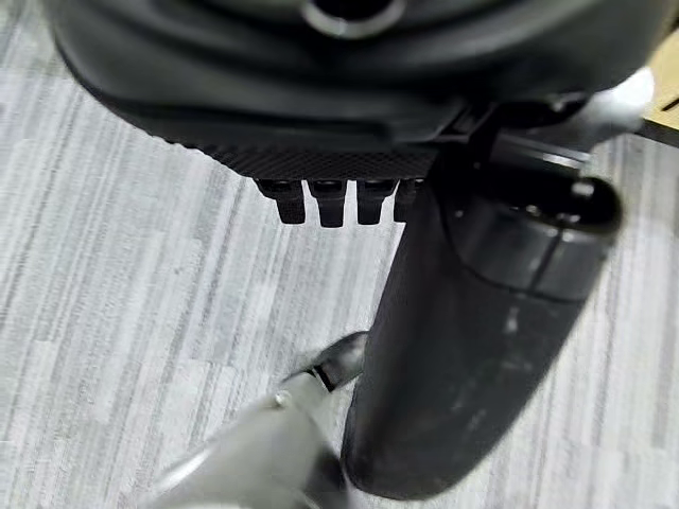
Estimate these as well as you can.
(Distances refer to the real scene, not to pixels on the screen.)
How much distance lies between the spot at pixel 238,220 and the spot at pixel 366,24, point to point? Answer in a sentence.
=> In the real scene, the spot at pixel 238,220 and the spot at pixel 366,24 are separated by 59.3 centimeters, point to point.
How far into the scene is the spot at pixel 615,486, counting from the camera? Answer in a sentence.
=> The estimated depth of the spot at pixel 615,486 from the camera is 60.6 centimeters.
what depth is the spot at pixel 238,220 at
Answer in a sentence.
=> Seen from the camera, the spot at pixel 238,220 lies at a depth of 59.0 centimeters.
